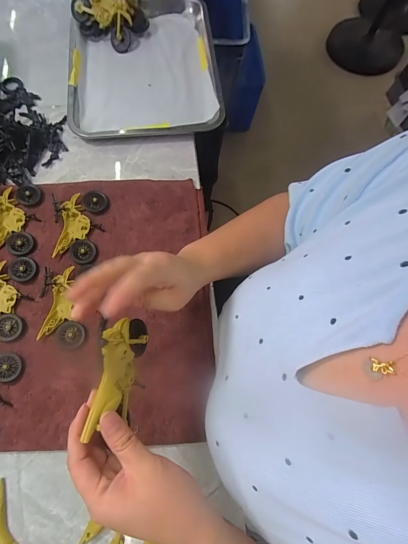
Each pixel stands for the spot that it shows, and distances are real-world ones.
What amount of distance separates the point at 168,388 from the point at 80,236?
0.831ft

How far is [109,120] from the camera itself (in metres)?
0.537

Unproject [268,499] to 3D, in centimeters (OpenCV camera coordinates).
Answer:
(5.0, 17.9, 20.5)

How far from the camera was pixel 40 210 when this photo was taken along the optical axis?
0.436m

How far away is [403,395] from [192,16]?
0.766 metres

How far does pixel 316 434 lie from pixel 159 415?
0.196 meters

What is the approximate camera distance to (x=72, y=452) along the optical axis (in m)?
0.185

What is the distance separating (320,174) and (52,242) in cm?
36.4

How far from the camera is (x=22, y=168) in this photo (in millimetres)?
466

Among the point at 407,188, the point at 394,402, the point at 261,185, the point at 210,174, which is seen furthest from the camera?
the point at 261,185

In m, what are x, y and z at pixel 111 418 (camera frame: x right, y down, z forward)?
(-0.074, 0.117, 0.203)

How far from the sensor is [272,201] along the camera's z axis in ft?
1.397

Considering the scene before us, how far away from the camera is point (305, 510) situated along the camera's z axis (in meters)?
0.182

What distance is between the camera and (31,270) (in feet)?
1.265

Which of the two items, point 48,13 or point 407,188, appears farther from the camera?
point 48,13

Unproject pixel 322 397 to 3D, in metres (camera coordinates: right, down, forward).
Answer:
(0.082, 0.092, 0.204)

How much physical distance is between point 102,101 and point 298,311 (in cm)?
52.6

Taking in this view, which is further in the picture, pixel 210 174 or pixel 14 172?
pixel 210 174

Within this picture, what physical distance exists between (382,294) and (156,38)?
2.196 ft

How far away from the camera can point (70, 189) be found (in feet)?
1.503

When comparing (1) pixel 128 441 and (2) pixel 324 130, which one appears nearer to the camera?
(1) pixel 128 441

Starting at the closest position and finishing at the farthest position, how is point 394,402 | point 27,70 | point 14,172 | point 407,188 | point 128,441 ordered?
point 394,402 < point 128,441 < point 407,188 < point 14,172 < point 27,70

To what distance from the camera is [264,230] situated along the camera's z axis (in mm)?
377
